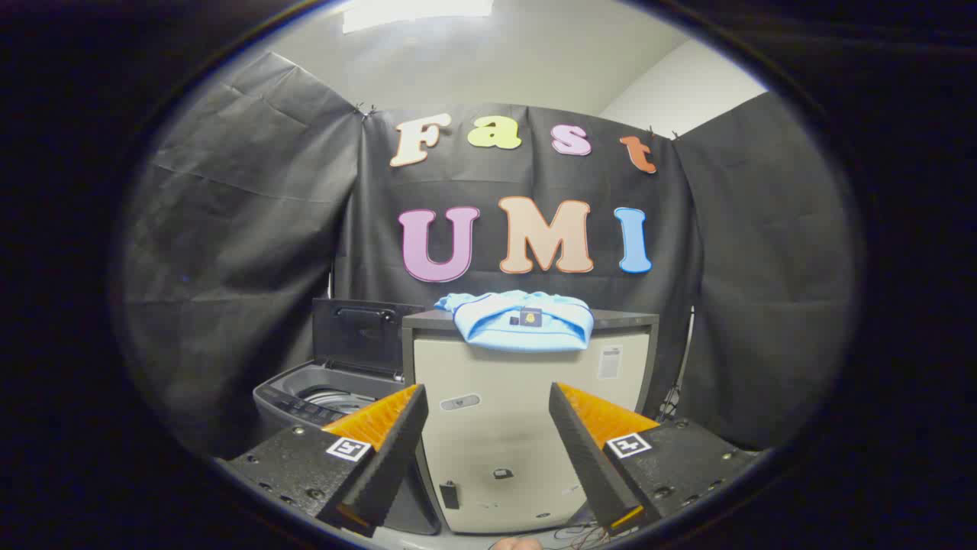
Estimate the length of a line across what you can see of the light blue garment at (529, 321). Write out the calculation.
True size ≈ 16.6 cm
Edge pixels: (454, 321), (593, 321)
Size in the image = 593 - 454 = 139 px
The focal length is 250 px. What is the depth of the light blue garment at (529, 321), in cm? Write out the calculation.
Depth = focal length × true size / size in the image = 250 × 16.6 / 139 = 29.9 cm
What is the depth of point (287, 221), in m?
0.560
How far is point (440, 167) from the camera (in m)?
0.844
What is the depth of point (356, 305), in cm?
58.5
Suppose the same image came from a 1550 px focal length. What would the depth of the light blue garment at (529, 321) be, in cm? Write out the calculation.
Depth = focal length × true size / size in the image = 1550 × 16.6 / 139 = 185.1 cm
